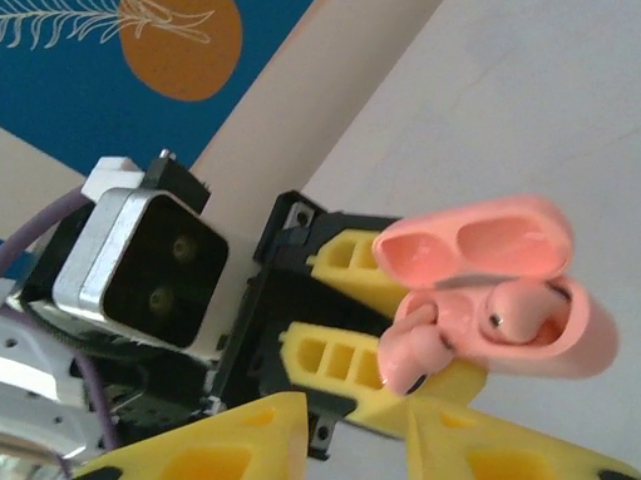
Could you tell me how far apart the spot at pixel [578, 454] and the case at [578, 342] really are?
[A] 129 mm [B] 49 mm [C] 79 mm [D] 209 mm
B

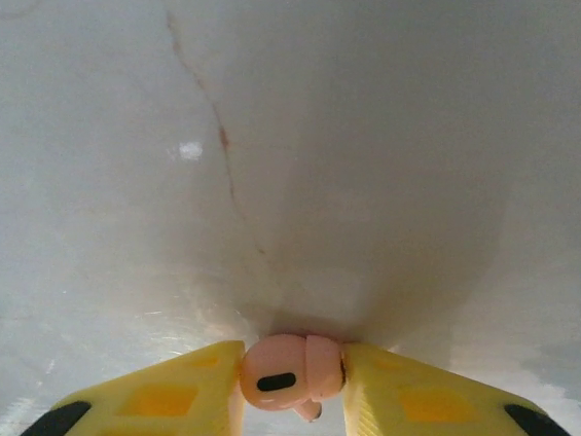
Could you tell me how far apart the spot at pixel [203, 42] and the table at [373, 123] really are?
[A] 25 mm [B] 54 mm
A

